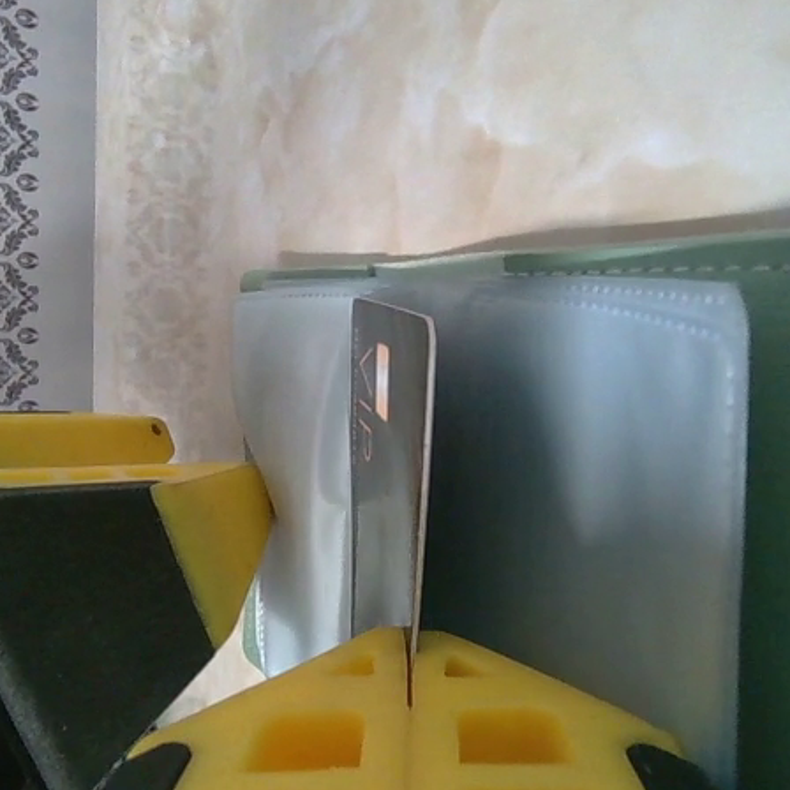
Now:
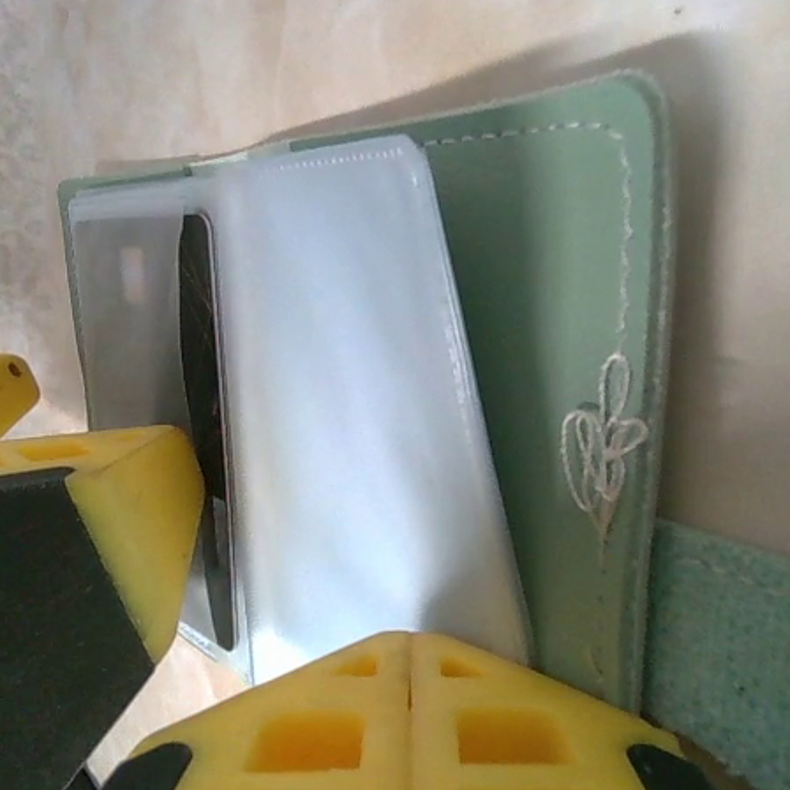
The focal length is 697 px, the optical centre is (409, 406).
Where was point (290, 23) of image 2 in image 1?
[503, 180]
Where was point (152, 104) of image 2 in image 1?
[342, 222]
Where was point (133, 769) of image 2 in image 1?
on the gripper
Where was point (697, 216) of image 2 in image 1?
out of view
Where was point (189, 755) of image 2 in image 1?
on the gripper
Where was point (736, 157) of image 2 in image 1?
out of view
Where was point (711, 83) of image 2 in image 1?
out of view
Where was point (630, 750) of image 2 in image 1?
on the gripper
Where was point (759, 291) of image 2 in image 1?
out of view
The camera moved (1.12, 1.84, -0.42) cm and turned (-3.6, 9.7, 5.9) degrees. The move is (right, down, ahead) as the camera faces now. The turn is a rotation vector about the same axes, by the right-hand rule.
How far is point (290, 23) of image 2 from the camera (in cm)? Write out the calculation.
In image 1: (503, 180)
Lens distortion: small
Without the rotation = (503, 180) rotated by (3.6, -9.7, -5.9) degrees = (359, 129)
Parallax in y = 129 − 23 = 106 px
Pixels from centre = 129 − 406 = -277 px
Depth = (focal length × move down − pixels from centre × move ahead) / parallax = (697 × 1.84 − (-277) × (-0.42)) / 106 = (1282.48 − 116.34) / 106 = 1166.14 / 106 = 11.0 cm
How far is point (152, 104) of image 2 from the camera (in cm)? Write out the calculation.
In image 1: (342, 222)
Lens distortion: small
Without the rotation = (342, 222) rotated by (3.6, -9.7, -5.9) degrees = (195, 182)
Parallax in y = 182 − 104 = 78 px
Pixels from centre = 182 − 406 = -224 px
Depth = (focal length × move down − pixels from centre × move ahead) / parallax = (697 × 1.84 − (-224) × (-0.42)) / 78 = (1282.48 − 94.08) / 78 = 1188.4 / 78 = 15.2 cm
